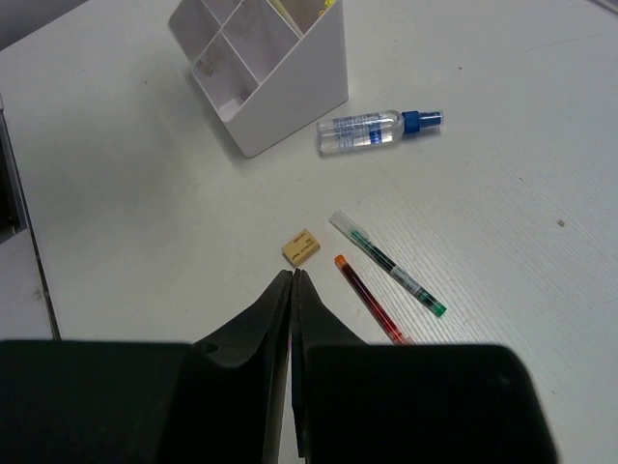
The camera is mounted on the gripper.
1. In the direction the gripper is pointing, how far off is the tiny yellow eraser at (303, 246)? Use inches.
5.8
